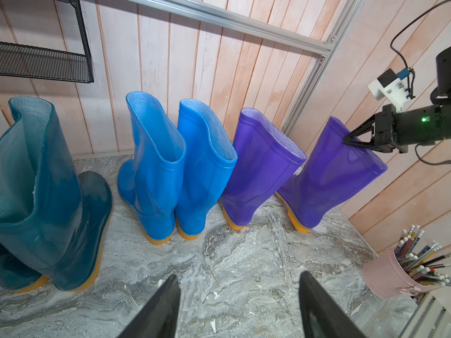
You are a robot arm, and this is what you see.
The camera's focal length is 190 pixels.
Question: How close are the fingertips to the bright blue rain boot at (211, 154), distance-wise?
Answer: Roughly 21.0 centimetres

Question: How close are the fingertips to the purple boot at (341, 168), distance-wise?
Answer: Roughly 41.9 centimetres

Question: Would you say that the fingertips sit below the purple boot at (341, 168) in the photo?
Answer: Yes

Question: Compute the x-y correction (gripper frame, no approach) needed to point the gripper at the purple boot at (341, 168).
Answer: Right 23.5 centimetres, down 10.0 centimetres

